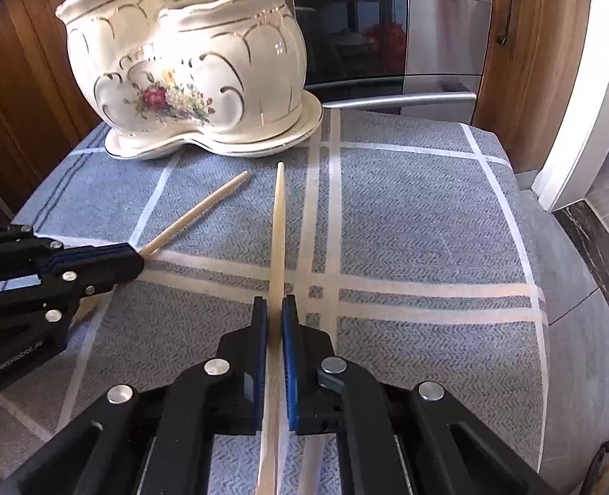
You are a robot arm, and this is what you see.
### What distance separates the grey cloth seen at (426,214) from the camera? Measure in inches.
approximately 7.0 in

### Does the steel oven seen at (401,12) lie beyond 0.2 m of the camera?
yes

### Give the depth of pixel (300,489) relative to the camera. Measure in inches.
approximately 3.9 in

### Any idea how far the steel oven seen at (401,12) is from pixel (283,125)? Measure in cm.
approximately 39.5 cm

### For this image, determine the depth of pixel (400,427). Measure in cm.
approximately 6.7 cm

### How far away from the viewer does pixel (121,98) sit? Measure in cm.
approximately 16.4 cm

